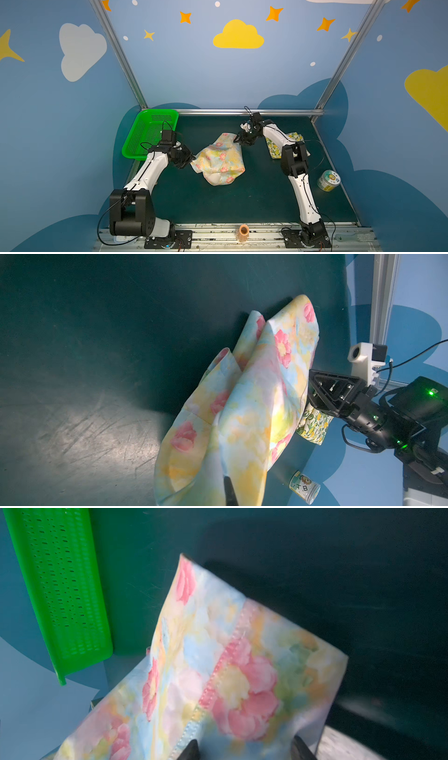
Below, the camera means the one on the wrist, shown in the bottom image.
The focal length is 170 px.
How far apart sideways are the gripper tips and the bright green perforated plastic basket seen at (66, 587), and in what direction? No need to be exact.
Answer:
Should be 0.29m left.
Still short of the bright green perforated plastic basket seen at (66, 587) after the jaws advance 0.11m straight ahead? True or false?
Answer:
true
